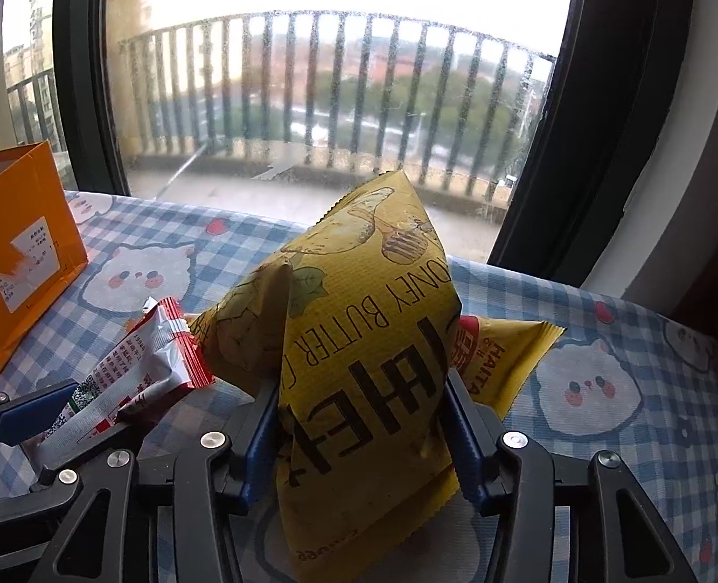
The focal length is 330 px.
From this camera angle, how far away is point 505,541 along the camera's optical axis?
44mm

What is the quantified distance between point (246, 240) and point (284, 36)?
0.30m

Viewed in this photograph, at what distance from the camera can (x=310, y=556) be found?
0.274 feet

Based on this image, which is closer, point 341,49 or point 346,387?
point 346,387

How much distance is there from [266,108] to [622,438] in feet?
1.74

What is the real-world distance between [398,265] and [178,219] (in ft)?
0.80

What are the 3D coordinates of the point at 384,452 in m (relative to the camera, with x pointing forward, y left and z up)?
(0.089, -0.007, -0.047)

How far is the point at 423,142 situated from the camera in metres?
0.40

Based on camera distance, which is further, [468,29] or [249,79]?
[249,79]

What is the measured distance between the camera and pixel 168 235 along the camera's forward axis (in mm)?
246

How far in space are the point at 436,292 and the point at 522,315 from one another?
0.16 metres

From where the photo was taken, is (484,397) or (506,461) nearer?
(506,461)

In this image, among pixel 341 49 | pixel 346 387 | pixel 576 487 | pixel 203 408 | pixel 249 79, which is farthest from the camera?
pixel 249 79

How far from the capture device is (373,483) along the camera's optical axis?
0.291 feet

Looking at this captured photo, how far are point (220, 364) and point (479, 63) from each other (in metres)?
0.40

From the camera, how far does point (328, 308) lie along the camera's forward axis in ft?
0.30

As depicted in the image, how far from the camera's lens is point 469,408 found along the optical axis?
88 mm

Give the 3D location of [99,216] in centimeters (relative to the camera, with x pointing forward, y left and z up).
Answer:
(26.0, 27.0, 7.8)

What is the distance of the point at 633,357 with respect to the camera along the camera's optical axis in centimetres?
19.6

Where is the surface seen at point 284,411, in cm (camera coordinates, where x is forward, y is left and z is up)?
(8.8, 2.1, -3.4)

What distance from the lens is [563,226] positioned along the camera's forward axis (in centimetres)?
35.6

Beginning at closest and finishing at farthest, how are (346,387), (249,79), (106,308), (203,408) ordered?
(346,387) → (203,408) → (106,308) → (249,79)

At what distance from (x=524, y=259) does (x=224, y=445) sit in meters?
0.44
